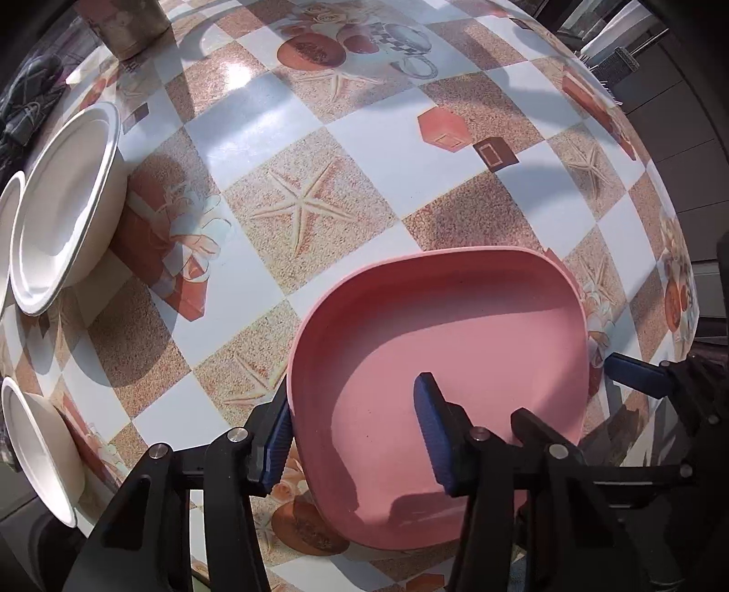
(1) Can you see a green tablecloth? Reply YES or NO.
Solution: NO.
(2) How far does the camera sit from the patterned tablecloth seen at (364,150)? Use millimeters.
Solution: About 124 millimetres from the camera.
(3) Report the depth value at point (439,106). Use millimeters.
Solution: Estimated at 126 millimetres.
